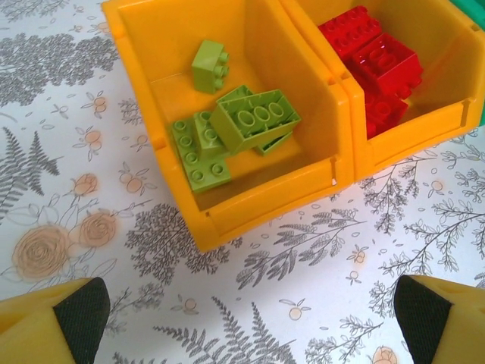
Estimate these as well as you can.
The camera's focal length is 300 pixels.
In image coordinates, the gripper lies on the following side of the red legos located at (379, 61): left.
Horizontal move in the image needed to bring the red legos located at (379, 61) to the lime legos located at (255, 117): left.
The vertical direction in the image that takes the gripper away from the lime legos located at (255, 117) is down.
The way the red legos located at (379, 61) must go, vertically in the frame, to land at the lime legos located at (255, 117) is down.
